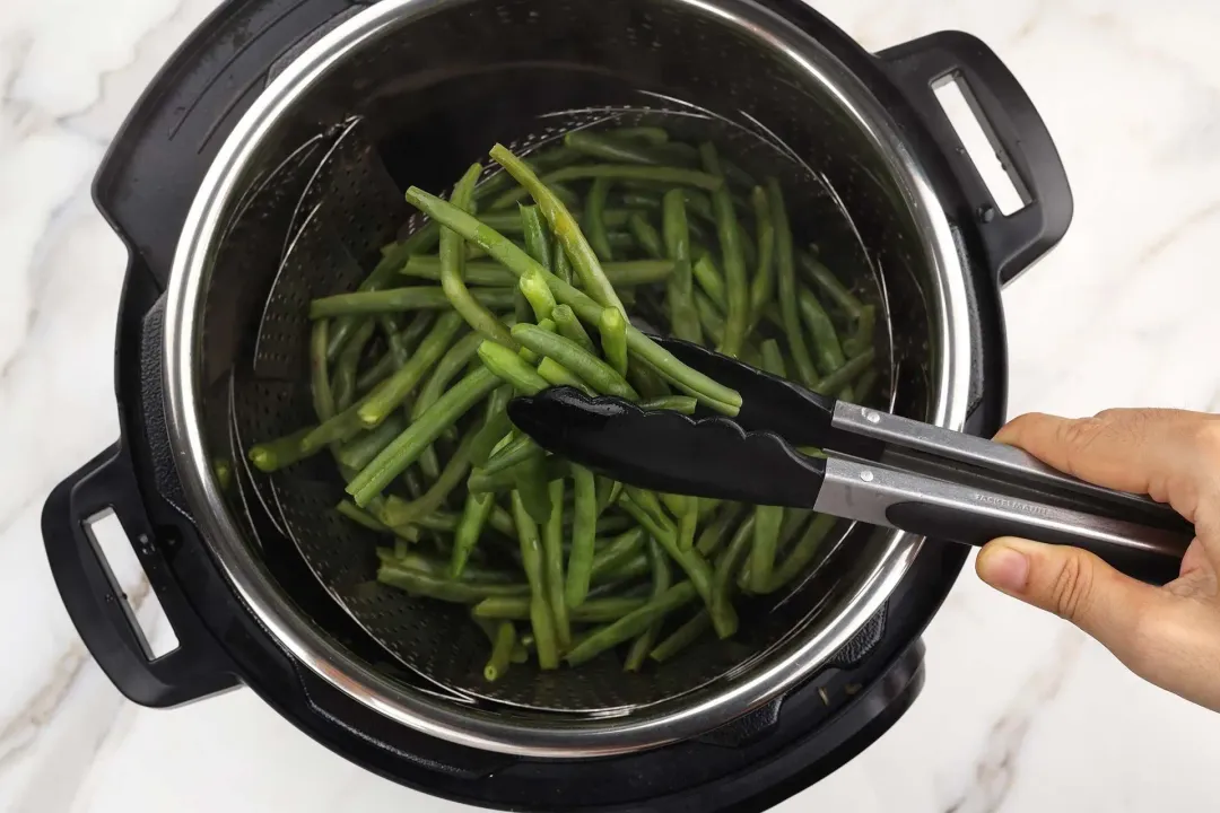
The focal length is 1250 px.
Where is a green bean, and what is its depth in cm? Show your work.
Pixel: (580, 304)
Opposite edges: (409, 189), (738, 409)
Apparent size = √((738 - 409)² + (409 - 189)²) = 396 px
Real size ≈ 11.4 cm
Distance from the camera = focal length · real size / apparent size = 1250 · 11.4 / 396 = 36.0 cm
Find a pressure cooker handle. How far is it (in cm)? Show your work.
Pixel: (109, 596)
Opposite edges: (72, 474), (182, 701)
Apparent size = √((182 - 72)² + (701 - 474)²) = 252 px
Real size ≈ 7.9 cm
Distance from the camera = focal length · real size / apparent size = 1250 · 7.9 / 252 = 39.2 cm
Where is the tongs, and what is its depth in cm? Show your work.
Pixel: (851, 470)
Opposite edges: (514, 401), (1192, 533)
Apparent size = √((1192 - 514)² + (533 - 401)²) = 691 px
Real size ≈ 18.4 cm
Distance from the camera = focal length · real size / apparent size = 1250 · 18.4 / 691 = 33.3 cm
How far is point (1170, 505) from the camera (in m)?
0.345
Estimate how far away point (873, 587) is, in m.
0.360
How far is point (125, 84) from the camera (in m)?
0.498
